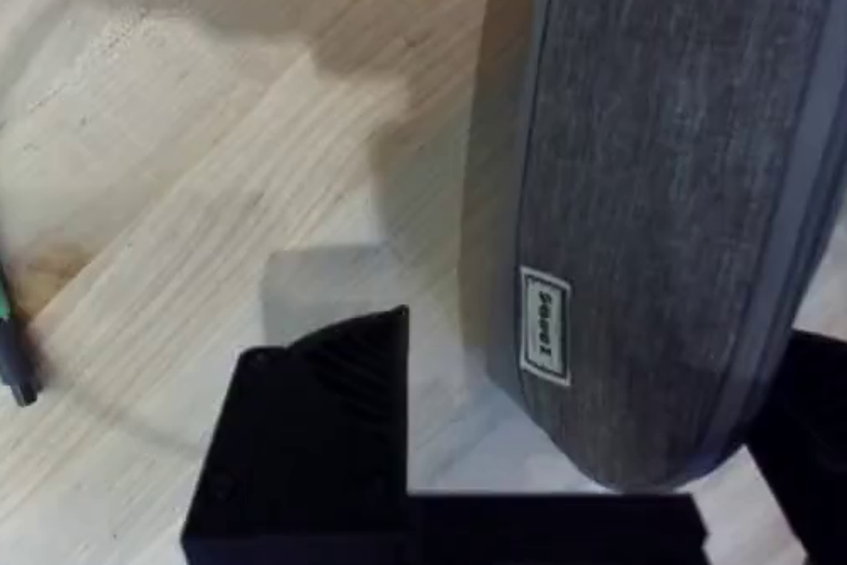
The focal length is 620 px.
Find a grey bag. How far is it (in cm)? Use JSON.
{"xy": [699, 68], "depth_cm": 14.4}
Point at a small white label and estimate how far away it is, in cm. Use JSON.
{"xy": [545, 290], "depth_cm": 18.9}
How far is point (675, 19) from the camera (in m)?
0.147
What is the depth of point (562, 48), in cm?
17.4
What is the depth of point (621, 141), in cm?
16.1
